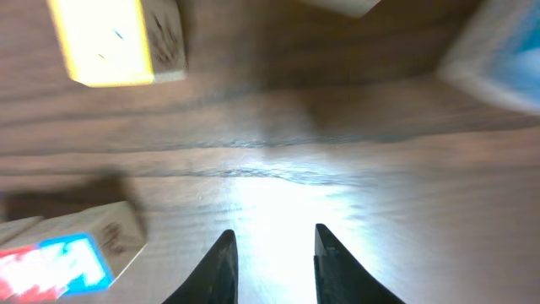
Input: Quick one: depth of the block @ (x=119, y=35)?
Output: 3.9 inches.
Input: Looking at the wrist camera feed, what's the up/down separation between the block @ (x=119, y=35) and the gripper's pointing line?
Output: Up by 2.7 inches.
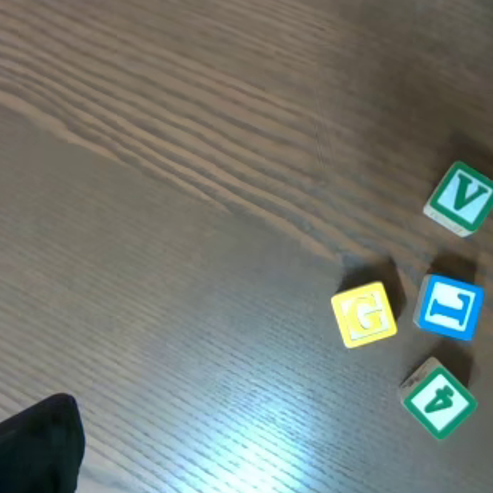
Input: Quick one: depth of the blue block @ (x=449, y=301)?
Output: 10.7 inches.
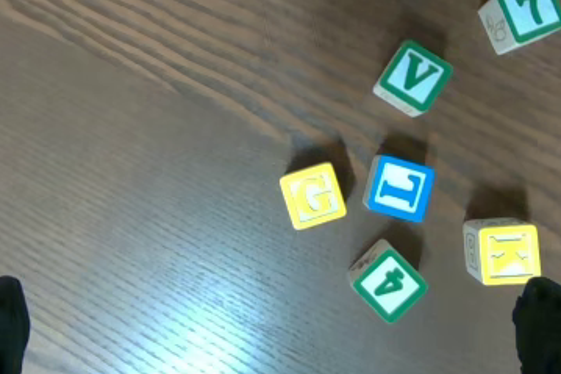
Input: Quick one: depth of the yellow block @ (x=310, y=185)?
Output: 10.9 inches.
